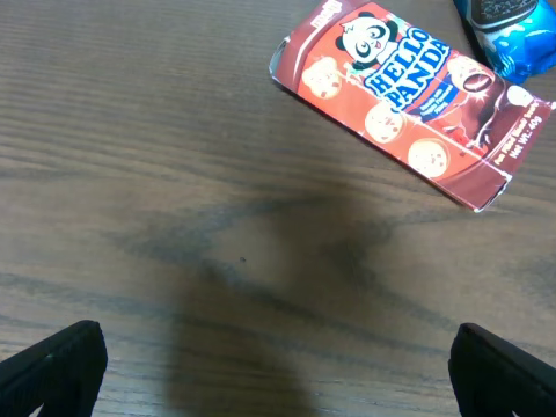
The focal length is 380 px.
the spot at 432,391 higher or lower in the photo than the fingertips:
lower
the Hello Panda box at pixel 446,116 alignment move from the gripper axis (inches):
right 3.5 and up 1.2
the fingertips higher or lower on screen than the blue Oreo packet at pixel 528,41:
lower
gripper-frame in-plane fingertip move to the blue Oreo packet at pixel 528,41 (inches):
right 6.0 and up 2.6
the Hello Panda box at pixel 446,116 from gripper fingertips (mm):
158
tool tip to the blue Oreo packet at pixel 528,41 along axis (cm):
17.5
